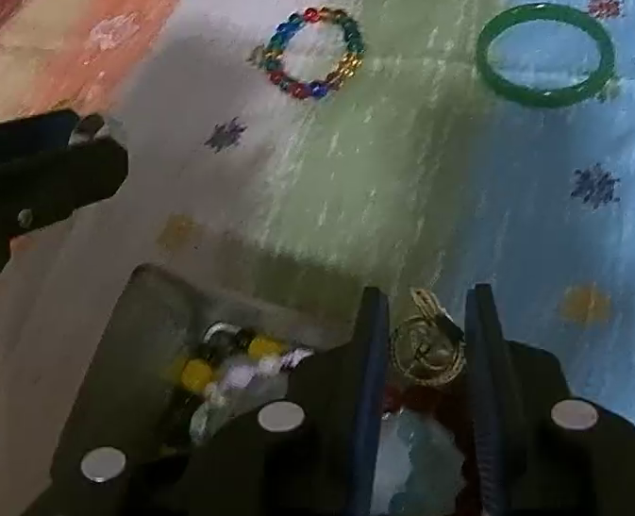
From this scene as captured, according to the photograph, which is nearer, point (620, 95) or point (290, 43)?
point (620, 95)

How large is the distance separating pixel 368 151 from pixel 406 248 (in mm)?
56

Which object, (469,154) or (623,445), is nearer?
(623,445)

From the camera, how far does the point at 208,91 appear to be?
0.327 metres

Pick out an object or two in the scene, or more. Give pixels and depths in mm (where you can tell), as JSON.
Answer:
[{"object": "small gold pendant", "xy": [425, 347], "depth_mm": 129}, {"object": "green bangle", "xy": [544, 66]}, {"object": "open metal tin", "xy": [118, 388], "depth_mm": 218}, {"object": "multicoloured bead bracelet", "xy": [315, 66]}]

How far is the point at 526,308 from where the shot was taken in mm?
232

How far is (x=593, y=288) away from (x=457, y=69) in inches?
5.38

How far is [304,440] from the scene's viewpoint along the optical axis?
0.080 meters

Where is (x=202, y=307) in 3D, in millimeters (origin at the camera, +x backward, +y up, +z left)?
(-241, -21, 49)

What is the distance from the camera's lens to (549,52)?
27.5 cm

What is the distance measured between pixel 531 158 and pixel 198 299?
163 millimetres

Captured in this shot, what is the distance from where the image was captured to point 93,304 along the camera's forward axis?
28.8 centimetres

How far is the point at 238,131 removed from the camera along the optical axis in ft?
1.011

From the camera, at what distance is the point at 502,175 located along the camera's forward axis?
0.258m

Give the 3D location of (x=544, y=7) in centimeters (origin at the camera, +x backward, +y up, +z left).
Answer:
(-28.6, 14.1, -12.6)

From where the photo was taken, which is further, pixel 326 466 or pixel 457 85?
pixel 457 85

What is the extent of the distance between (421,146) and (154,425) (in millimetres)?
182

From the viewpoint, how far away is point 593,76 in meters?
0.262
